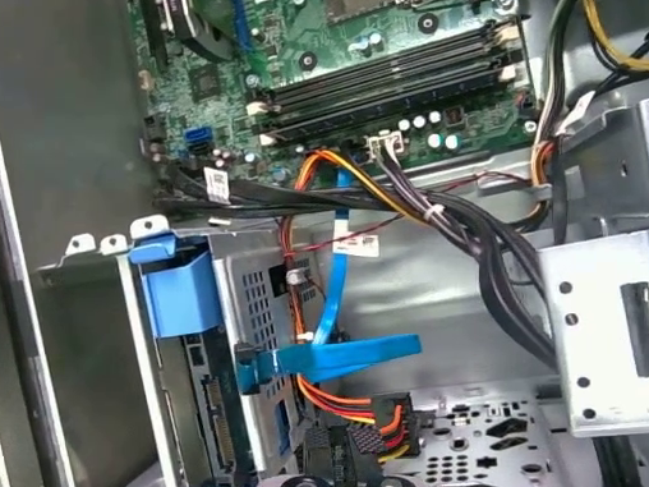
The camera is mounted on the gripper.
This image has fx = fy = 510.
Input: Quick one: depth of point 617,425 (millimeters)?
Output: 155
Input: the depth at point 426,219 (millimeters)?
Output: 251
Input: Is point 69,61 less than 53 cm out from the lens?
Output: yes
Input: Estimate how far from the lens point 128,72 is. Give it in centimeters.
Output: 34.0
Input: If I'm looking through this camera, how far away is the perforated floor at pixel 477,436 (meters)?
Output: 0.268
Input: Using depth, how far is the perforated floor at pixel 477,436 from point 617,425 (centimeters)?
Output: 12.2
